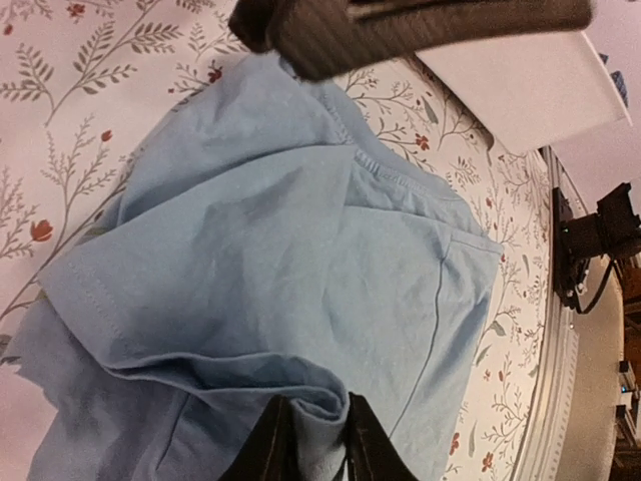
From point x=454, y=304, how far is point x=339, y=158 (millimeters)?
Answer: around 135 millimetres
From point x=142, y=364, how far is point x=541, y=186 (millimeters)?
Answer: around 531 millimetres
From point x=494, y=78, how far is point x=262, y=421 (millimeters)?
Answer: around 344 millimetres
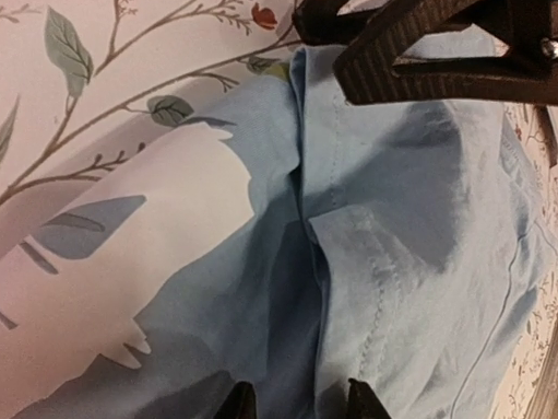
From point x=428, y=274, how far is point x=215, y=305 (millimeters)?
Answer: around 64 millimetres
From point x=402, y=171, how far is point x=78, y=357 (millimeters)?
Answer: around 123 millimetres
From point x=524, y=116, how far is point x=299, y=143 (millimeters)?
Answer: around 322 millimetres
